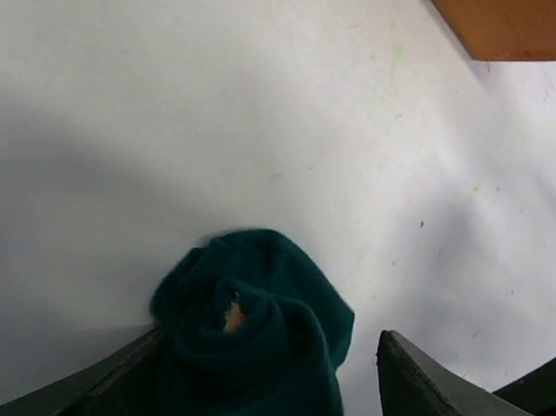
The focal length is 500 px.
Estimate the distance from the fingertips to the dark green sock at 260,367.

0.7 in

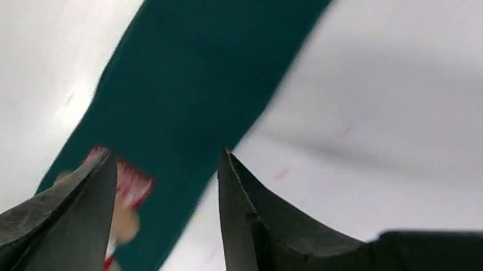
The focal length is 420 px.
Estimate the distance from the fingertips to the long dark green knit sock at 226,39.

3.8 in

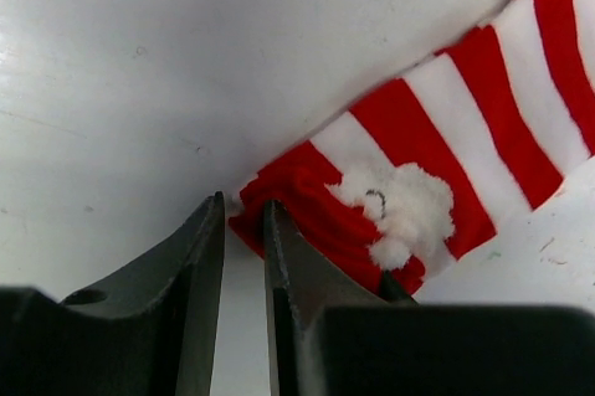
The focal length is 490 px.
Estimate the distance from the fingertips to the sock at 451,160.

3.0 in

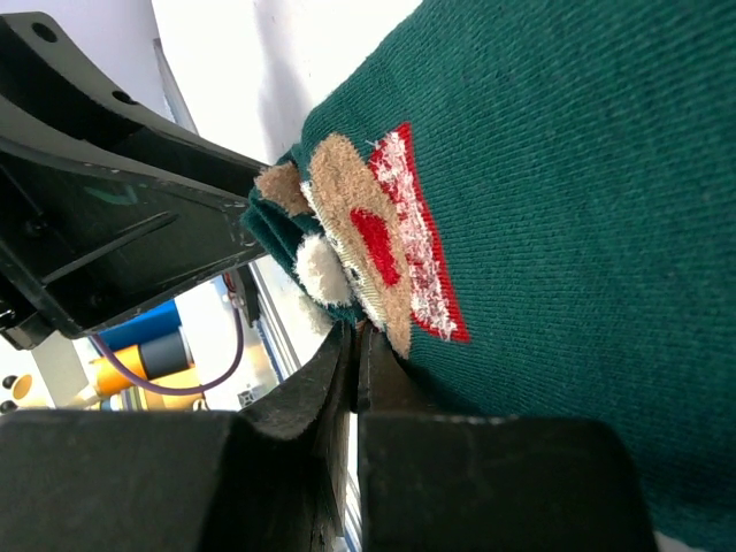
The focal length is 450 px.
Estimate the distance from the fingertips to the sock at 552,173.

4.0 in

